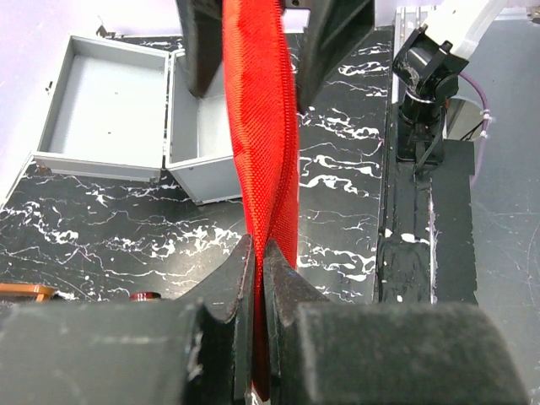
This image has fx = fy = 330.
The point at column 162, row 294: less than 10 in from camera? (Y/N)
N
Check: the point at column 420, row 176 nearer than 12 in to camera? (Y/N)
N
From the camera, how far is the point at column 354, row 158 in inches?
22 in
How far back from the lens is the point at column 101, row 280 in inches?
21 in
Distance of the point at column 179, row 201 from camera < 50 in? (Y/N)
Y
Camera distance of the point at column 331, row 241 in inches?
19 in
